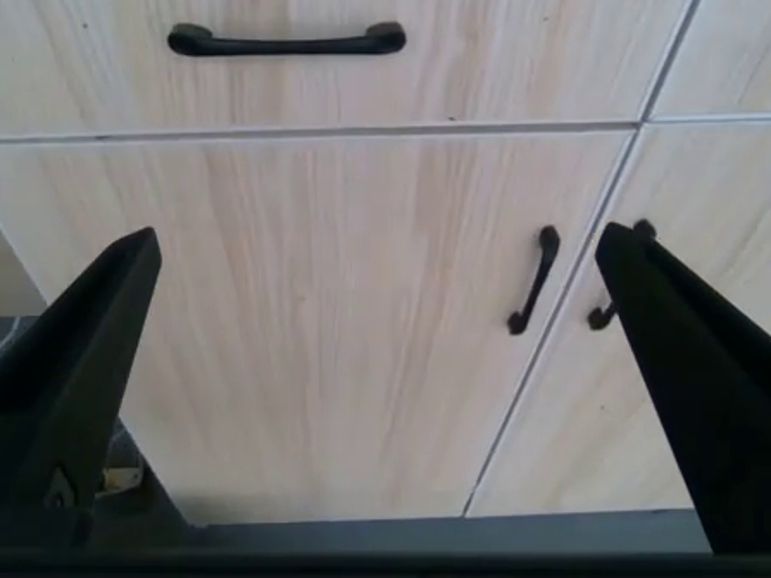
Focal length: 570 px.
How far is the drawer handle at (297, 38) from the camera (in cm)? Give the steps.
Real size ≈ 13.2 cm
Edge pixels: (168, 40), (406, 38)
Apparent size = sqrt((406 - 168)^2 + (40 - 38)^2) = 238 px
Depth = focal length * real size / apparent size = 570 * 13.2 / 238 = 31.6 cm
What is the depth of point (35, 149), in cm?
37.4
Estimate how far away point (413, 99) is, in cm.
36.6
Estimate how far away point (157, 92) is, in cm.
34.8
